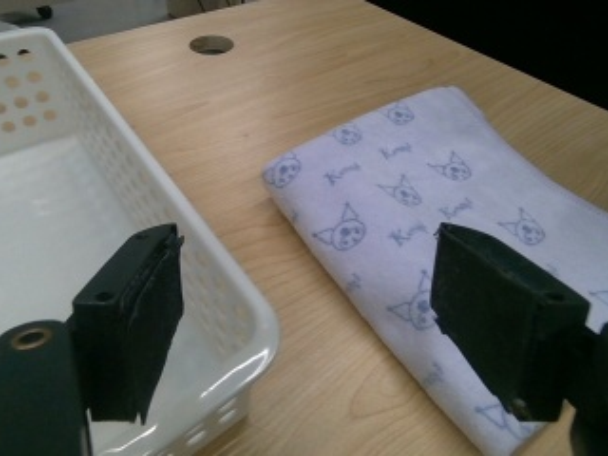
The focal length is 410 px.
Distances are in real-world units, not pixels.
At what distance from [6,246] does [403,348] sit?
9.50 inches

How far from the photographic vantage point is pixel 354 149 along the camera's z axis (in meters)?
0.28

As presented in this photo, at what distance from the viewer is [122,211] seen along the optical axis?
0.27 meters

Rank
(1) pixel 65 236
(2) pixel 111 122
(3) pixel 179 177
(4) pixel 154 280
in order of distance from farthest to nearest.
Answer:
(3) pixel 179 177 > (1) pixel 65 236 > (2) pixel 111 122 > (4) pixel 154 280

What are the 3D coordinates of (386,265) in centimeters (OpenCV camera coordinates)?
(4.3, 2.0, 22.5)

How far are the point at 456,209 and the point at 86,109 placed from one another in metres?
0.24

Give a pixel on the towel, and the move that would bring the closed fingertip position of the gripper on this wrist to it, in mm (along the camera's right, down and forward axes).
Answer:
(470, 208), offset (106, -20, 158)

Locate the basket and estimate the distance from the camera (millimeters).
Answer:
(206, 274), 168 millimeters

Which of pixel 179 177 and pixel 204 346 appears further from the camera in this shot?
pixel 179 177

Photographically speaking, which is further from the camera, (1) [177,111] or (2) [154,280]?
(1) [177,111]

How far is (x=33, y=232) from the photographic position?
24.8cm

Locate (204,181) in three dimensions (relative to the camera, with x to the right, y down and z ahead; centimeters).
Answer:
(-7.4, -3.4, 30.0)

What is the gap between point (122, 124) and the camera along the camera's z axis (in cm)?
20.2

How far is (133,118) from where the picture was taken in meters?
0.35

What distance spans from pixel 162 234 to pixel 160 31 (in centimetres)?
46.1

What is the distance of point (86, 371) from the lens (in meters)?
0.07

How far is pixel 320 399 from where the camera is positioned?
0.20 m

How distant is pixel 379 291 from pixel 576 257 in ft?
0.41

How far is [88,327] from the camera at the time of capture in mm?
65
